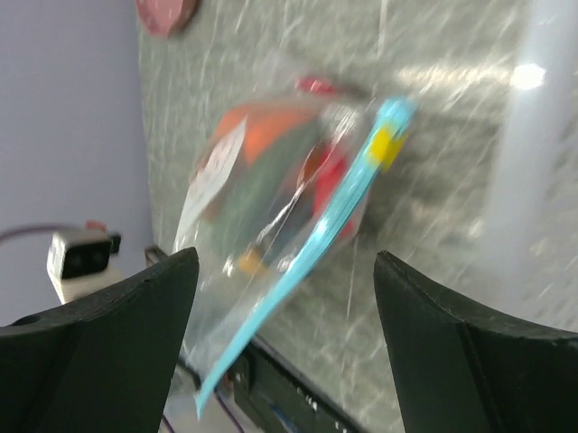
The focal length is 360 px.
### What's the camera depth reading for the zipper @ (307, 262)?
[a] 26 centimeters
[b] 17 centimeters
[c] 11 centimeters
b

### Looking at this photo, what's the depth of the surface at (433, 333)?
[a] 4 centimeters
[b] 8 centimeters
b

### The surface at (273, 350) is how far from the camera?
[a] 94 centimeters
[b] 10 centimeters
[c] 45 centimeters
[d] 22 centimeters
c

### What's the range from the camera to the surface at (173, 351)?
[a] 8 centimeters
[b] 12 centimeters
b

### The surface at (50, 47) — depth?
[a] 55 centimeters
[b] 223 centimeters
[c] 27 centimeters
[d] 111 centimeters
a

